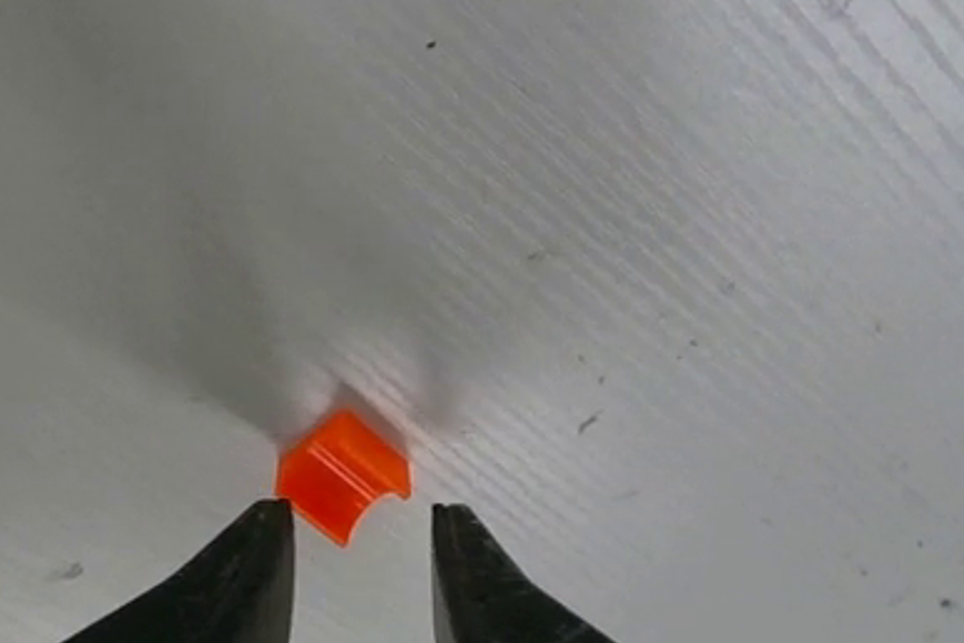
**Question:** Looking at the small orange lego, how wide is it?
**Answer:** Approx. 1.8 cm

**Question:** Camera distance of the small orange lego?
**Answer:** Approx. 15.8 cm

